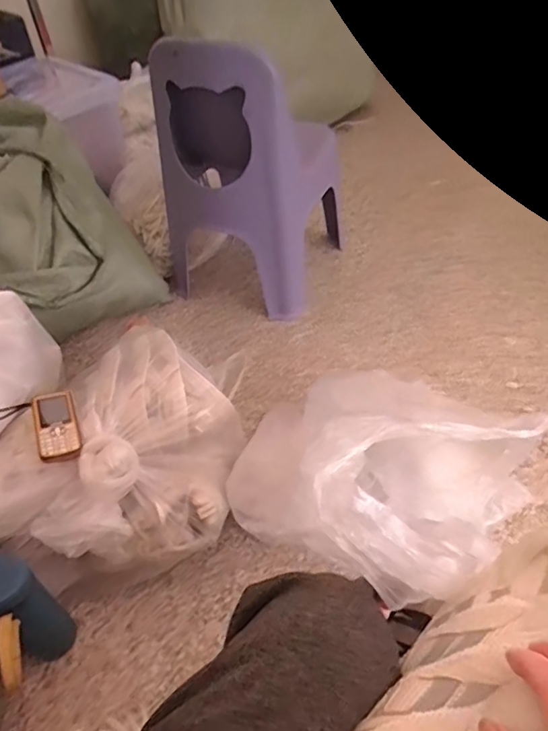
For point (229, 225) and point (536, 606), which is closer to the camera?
point (536, 606)

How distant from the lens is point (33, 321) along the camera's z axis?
2.803 ft

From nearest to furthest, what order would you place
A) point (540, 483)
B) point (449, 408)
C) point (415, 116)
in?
point (449, 408) < point (540, 483) < point (415, 116)

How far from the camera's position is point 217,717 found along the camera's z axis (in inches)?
12.77

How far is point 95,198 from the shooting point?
1082 mm

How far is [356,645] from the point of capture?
34.8 centimetres

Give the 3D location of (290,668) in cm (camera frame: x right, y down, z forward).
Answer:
(1.1, 19.4, 33.4)

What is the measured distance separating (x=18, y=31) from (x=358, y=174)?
1017 millimetres

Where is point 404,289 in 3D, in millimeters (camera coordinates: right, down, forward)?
(320, -186, 1285)

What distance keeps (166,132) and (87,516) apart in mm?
743

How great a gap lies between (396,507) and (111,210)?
85.5 cm

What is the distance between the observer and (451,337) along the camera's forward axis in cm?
117.1

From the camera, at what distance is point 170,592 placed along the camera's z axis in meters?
0.818

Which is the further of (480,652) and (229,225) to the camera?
(229,225)

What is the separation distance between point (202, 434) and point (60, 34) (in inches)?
54.78

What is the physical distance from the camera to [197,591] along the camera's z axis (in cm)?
81.8

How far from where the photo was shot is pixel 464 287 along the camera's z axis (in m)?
1.288

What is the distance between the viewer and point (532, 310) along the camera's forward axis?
4.012 feet

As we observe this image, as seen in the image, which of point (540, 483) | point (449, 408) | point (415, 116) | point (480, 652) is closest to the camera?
point (480, 652)

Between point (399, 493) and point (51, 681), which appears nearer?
point (399, 493)

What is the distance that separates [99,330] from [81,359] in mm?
84

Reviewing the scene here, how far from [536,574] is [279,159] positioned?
85.3 cm

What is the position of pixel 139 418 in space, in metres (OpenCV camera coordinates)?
(-0.197, 0.077, 0.764)
